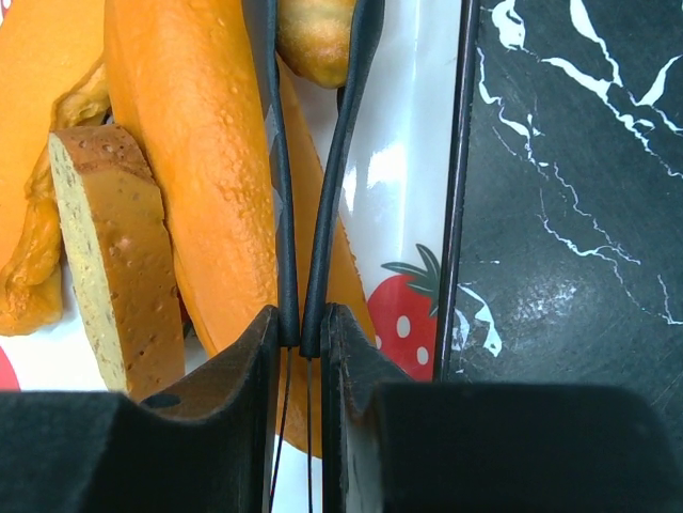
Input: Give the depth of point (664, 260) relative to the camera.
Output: approximately 191 mm
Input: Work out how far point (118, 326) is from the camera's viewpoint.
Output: approximately 152 mm
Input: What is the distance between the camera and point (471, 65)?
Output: approximately 196 mm
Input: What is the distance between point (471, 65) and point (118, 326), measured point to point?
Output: approximately 171 mm
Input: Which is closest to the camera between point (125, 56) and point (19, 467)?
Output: point (19, 467)
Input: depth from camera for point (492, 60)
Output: approximately 196 mm
